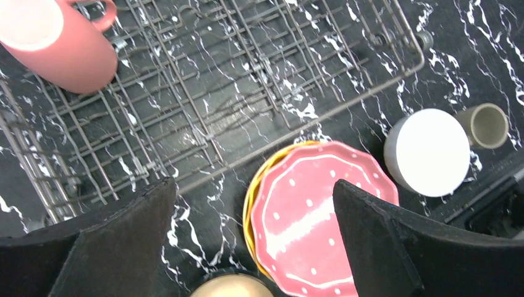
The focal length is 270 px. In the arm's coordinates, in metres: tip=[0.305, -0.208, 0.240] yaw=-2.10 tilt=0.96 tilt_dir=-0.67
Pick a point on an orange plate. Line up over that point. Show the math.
Orange plate: at (250, 204)
Going straight down, the gripper lands at: (223, 174)
Gap right in the image ≈ 0.029 m
Gap up in the image ≈ -0.035 m
Image right, in the arm's axes = (cos(yaw), sin(yaw)) = (cos(-2.10), sin(-2.10)) = (-0.505, -0.863)
Image up, in the arm's axes = (-sin(yaw), cos(yaw)) = (0.863, -0.505)
Move = gap right × image right + gap up × image up = 0.029 × (-0.505, -0.863) + (-0.035) × (0.863, -0.505) = (-0.045, -0.007) m
Goal = tip + move = (0.305, -0.208) + (-0.045, -0.007) = (0.260, -0.215) m
Distance to move = √((-0.045)² + (-0.007)²) = 0.046 m
Lined up before the move (within 0.02 m)? 0.046 ≥ 0.02, so no
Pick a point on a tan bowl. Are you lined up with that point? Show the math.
Tan bowl: at (232, 286)
Going straight down, the gripper lands at: (223, 174)
Gap right in the image ≈ 0.006 m
Gap up in the image ≈ -0.125 m
Image right, in the arm's axes = (cos(yaw), sin(yaw)) = (cos(-2.10), sin(-2.10)) = (-0.505, -0.863)
Image up, in the arm's axes = (-sin(yaw), cos(yaw)) = (0.863, -0.505)
Move = gap right × image right + gap up × image up = 0.006 × (-0.505, -0.863) + (-0.125) × (0.863, -0.505) = (-0.111, 0.058) m
Goal = tip + move = (0.305, -0.208) + (-0.111, 0.058) = (0.194, -0.150) m
Distance to move = √((-0.111)² + 0.058²) = 0.125 m
Lined up (within 0.02 m)? 0.125 ≥ 0.02, so no
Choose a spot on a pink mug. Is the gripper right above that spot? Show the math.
Pink mug: at (59, 46)
Going straight down, the gripper lands at: (223, 174)
Gap right in the image ≈ -0.160 m
Gap up in the image ≈ 0.119 m
Image right, in the arm's axes = (cos(yaw), sin(yaw)) = (cos(-2.10), sin(-2.10)) = (-0.505, -0.863)
Image up, in the arm's axes = (-sin(yaw), cos(yaw)) = (0.863, -0.505)
Move = gap right × image right + gap up × image up = -0.160 × (-0.505, -0.863) + 0.119 × (0.863, -0.505) = (0.183, 0.078) m
Goal = tip + move = (0.305, -0.208) + (0.183, 0.078) = (0.488, -0.130) m
Distance to move = √(0.183² + 0.078²) = 0.199 m
Lined up (within 0.02 m)? 0.199 ≥ 0.02, so no
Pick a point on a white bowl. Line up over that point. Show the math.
White bowl: at (426, 151)
Going straight down, the gripper lands at: (223, 174)
Gap right in the image ≈ 0.267 m
Gap up in the image ≈ 0.031 m
Image right, in the arm's axes = (cos(yaw), sin(yaw)) = (cos(-2.10), sin(-2.10)) = (-0.505, -0.863)
Image up, in the arm's axes = (-sin(yaw), cos(yaw)) = (0.863, -0.505)
Move = gap right × image right + gap up × image up = 0.267 × (-0.505, -0.863) + 0.031 × (0.863, -0.505) = (-0.108, -0.246) m
Goal = tip + move = (0.305, -0.208) + (-0.108, -0.246) = (0.197, -0.454) m
Distance to move = √((-0.108)² + (-0.246)²) = 0.269 m
Lined up before the move (within 0.02 m)? 0.269 ≥ 0.02, so no
